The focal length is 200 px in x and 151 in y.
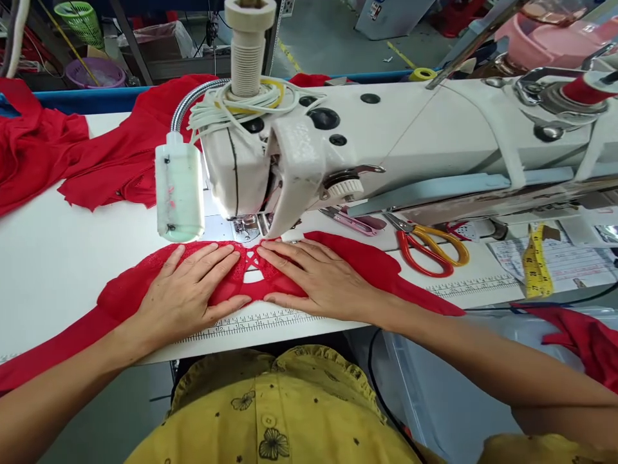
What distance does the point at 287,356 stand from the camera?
363 millimetres

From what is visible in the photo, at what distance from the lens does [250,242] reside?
0.946 feet

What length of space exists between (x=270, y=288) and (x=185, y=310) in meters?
0.113

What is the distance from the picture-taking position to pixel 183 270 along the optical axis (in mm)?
217

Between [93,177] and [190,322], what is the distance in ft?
0.944

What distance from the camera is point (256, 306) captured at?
258 millimetres

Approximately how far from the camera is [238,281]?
26.0 centimetres

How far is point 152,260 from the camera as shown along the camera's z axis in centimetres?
21.8

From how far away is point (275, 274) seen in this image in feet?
0.918

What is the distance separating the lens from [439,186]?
141 mm

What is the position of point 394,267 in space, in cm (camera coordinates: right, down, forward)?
(11.0, 6.5, 33.4)

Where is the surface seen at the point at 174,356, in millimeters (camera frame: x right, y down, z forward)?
(-152, 195, 202)

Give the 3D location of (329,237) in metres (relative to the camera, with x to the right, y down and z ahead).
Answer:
(0.028, 0.011, 0.322)

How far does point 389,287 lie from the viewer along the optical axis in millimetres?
332

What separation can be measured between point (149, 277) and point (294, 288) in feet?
0.627

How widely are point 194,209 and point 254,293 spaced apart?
0.201 m
